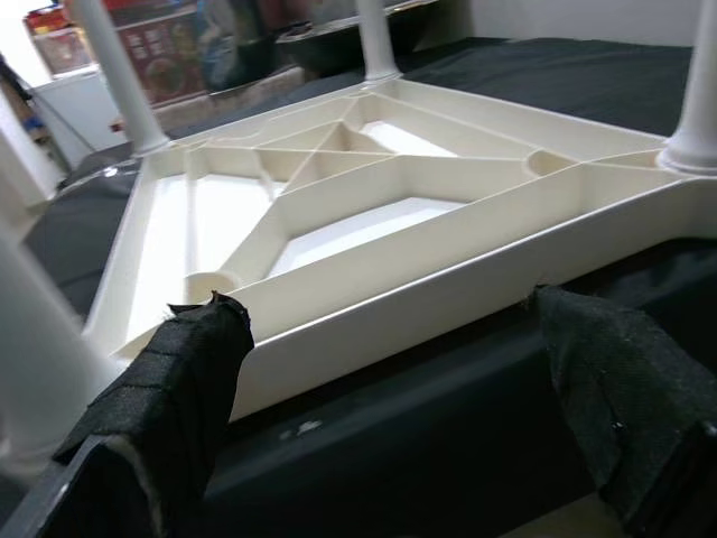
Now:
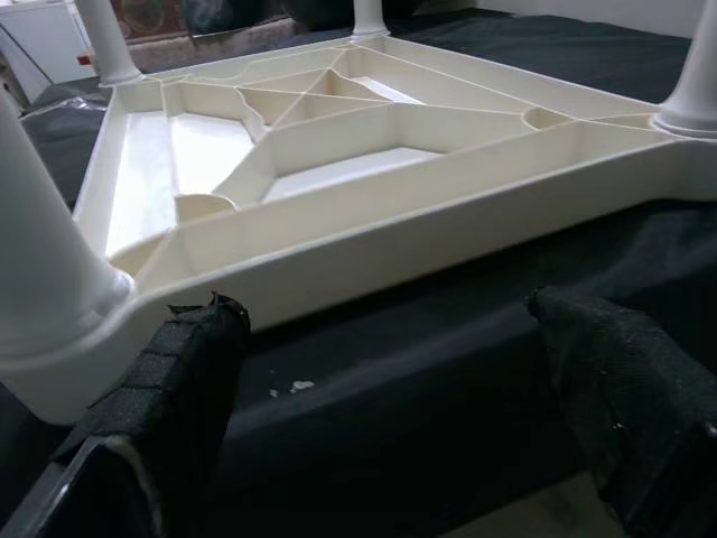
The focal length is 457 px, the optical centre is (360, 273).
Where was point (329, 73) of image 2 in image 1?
[341, 126]
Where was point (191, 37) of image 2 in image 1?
[209, 95]
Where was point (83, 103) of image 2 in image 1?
[116, 171]
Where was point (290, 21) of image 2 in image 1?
[300, 70]
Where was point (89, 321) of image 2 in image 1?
hidden
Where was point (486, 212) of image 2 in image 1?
[493, 273]
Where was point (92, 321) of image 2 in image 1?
hidden
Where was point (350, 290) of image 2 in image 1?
[363, 363]
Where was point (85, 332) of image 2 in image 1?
hidden
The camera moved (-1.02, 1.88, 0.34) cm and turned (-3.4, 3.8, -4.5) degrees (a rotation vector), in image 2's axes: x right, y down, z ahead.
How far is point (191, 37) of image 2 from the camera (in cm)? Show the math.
In image 1: (209, 95)
Lens distortion: small
Corrected for the turn = (209, 95) rotated by (3.4, -3.8, 4.5) degrees = (186, 45)
Parallax in y = 45 - 37 = 8 px, too small to triangulate
Depth by eye: about 106.1 cm
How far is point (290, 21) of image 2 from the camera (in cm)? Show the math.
In image 1: (300, 70)
Lens distortion: small
Corrected for the turn = (300, 70) rotated by (3.4, -3.8, 4.5) degrees = (285, 29)
Parallax in y = 29 - 21 = 8 px, too small to triangulate
Depth by eye: about 106.8 cm
